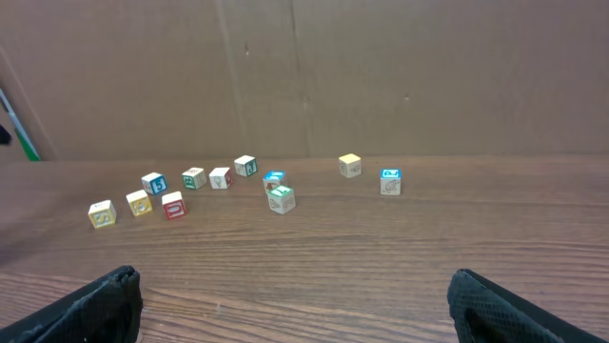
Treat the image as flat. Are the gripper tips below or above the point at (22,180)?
Below
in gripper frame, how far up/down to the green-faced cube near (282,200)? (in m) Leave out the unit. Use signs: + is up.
-0.161
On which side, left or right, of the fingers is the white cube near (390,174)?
right
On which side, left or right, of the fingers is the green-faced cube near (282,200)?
left
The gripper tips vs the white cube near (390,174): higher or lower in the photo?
Lower
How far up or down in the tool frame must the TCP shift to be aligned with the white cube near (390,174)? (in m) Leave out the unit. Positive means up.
-0.130
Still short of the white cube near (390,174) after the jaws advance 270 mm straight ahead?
Yep
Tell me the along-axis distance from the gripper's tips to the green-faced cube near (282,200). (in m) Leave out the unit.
0.328
